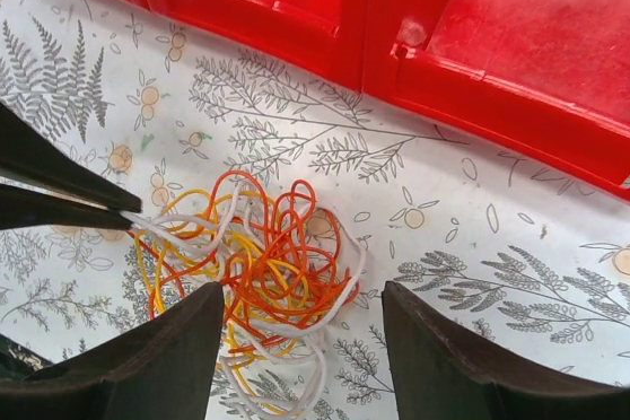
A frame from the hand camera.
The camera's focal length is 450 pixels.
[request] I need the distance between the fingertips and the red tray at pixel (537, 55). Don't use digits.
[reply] six inches
